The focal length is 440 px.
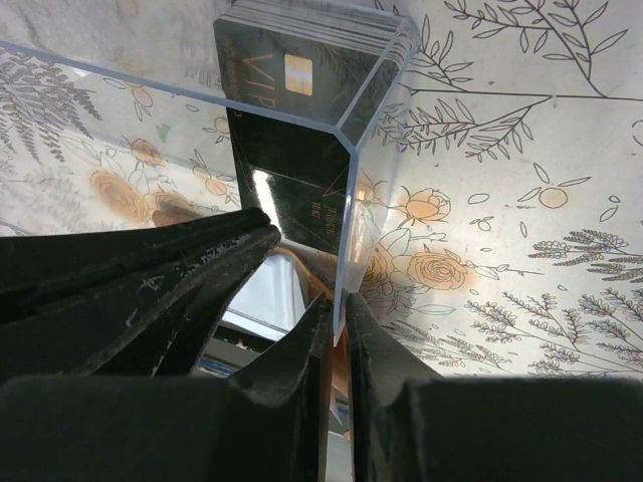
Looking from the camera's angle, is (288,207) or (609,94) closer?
(609,94)

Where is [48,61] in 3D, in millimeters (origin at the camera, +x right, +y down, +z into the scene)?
(-122, -80, 199)

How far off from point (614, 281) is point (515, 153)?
2.78 inches

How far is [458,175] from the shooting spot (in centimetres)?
15.8

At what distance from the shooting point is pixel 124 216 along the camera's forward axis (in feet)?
0.906

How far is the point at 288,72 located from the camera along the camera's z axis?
12.6 cm

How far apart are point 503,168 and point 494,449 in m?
0.135

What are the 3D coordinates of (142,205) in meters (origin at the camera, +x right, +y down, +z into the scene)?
(-0.104, -0.021, 0.258)

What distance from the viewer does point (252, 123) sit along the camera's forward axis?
0.142 meters

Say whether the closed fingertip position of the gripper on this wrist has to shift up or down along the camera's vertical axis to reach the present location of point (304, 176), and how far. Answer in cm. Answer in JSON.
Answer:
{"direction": "up", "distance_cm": 4.2}

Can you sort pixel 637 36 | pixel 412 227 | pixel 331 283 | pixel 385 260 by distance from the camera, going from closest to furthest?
1. pixel 637 36
2. pixel 412 227
3. pixel 385 260
4. pixel 331 283

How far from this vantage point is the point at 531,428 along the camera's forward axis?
0.031 metres

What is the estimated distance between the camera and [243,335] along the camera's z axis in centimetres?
34.6

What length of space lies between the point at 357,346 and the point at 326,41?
0.082m

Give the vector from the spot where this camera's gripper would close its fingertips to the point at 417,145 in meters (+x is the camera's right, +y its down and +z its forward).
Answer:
(0.028, -0.055, 0.006)

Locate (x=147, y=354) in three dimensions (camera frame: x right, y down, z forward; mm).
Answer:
(-49, 32, 124)

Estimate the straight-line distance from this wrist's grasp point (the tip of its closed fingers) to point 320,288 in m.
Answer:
0.087

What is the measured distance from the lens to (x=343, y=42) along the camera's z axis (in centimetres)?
11.9

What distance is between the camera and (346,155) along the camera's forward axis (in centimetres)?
13.6

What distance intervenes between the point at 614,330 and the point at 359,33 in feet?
0.539

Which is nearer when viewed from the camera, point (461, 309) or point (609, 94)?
point (609, 94)

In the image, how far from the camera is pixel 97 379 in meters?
0.035

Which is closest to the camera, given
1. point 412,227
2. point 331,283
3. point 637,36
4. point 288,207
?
point 637,36

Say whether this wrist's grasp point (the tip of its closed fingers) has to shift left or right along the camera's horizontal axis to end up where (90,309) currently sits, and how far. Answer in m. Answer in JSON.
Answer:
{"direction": "left", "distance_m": 0.058}

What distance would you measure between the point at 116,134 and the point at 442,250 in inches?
6.59

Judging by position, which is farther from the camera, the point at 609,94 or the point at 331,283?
the point at 331,283

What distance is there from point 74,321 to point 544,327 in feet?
0.626
